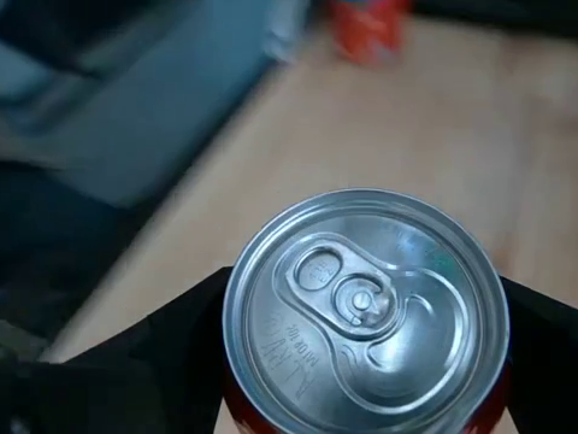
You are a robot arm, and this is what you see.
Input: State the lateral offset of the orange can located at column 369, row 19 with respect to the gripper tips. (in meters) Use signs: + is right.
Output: +0.023
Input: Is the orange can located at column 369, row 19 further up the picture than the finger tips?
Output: yes
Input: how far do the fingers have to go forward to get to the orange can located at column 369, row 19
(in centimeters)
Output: 25.7
